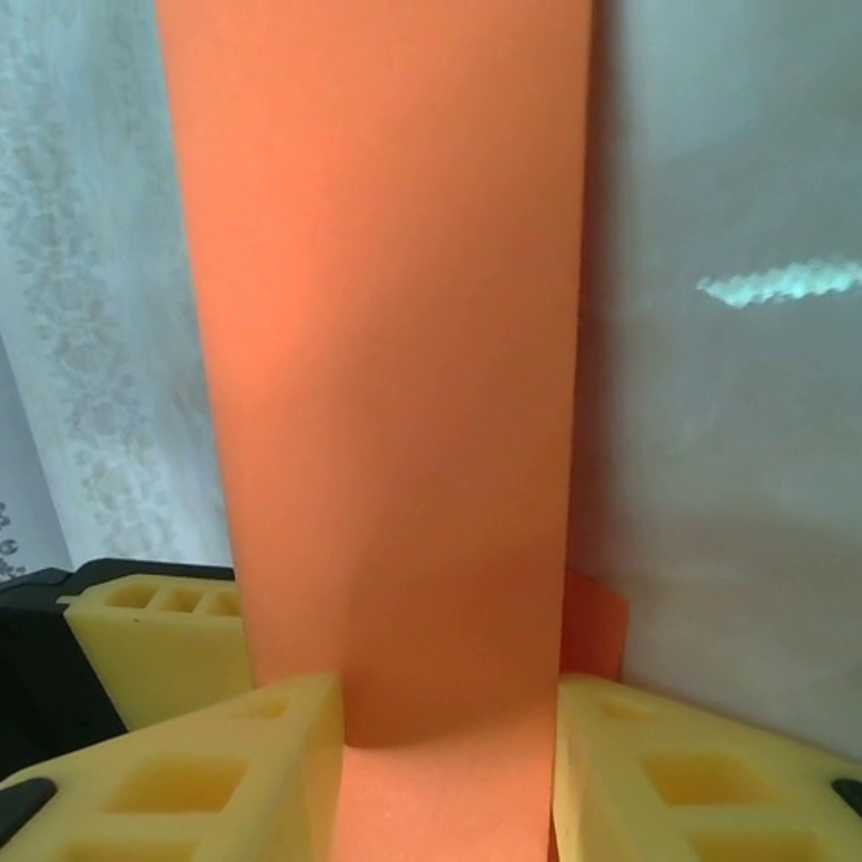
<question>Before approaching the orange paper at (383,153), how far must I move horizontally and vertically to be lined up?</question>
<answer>Left by 0.6 centimeters, then up by 6.8 centimeters</answer>
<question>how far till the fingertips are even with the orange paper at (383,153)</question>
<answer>Roughly 0.5 centimeters</answer>
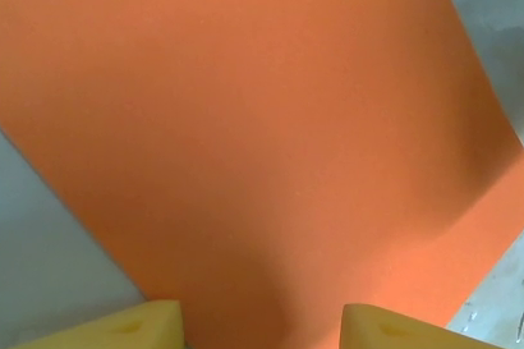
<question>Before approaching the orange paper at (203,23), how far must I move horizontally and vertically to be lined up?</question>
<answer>Left by 1.1 centimeters, then up by 5.1 centimeters</answer>
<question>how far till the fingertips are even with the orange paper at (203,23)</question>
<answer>Roughly 2.4 centimeters</answer>
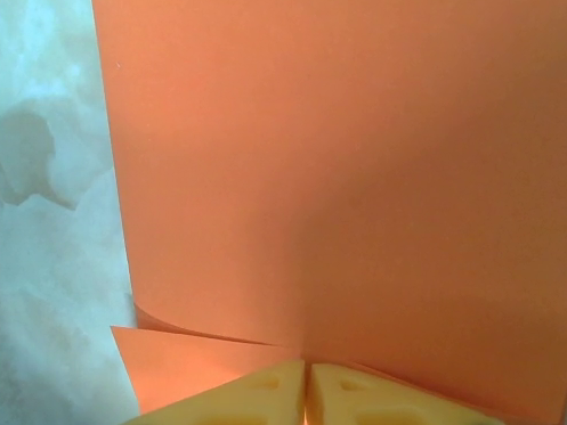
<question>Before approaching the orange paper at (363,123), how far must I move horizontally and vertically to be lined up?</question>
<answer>Right by 0.8 centimeters, then up by 5.4 centimeters</answer>
